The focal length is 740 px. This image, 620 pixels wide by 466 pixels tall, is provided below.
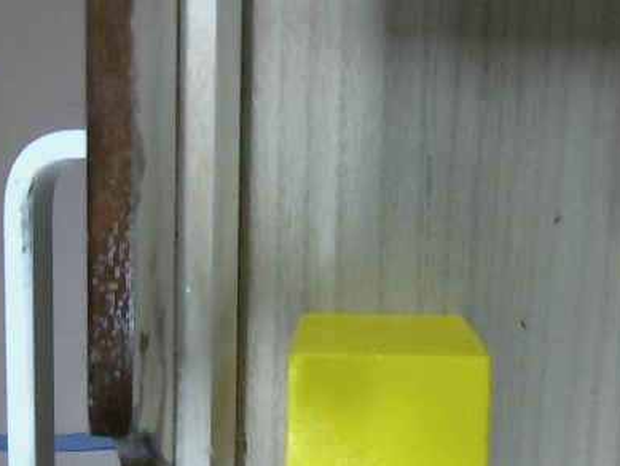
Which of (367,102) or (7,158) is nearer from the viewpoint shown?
(367,102)

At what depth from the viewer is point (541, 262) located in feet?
0.699

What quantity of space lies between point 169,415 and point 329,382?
0.038 m

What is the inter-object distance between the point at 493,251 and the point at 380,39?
0.069 meters

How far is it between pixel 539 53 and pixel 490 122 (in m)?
0.024

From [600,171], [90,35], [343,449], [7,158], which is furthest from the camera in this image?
[7,158]

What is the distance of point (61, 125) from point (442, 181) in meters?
0.198

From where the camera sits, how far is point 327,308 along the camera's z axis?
0.216 meters

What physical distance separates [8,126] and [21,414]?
18.3 cm

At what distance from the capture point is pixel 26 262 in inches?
7.47

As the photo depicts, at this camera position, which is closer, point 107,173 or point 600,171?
point 107,173

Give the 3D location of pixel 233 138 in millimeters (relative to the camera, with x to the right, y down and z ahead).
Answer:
(-20, -25, 199)

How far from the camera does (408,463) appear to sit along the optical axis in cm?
17.1

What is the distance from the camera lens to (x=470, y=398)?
16.9 centimetres

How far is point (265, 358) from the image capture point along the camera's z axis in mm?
217

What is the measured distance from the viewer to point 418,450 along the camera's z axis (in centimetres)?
17.0

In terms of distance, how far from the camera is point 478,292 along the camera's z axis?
21.5 centimetres

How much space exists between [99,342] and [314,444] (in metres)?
0.055

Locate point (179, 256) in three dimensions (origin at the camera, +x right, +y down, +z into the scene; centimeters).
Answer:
(-3.0, 0.5, 17.6)

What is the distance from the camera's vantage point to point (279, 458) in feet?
0.723

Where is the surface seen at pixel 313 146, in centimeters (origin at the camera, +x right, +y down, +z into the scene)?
(0.1, -2.5, 21.2)

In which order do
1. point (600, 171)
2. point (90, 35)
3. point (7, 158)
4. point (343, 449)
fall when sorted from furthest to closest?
point (7, 158)
point (600, 171)
point (343, 449)
point (90, 35)

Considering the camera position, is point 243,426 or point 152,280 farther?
point 243,426
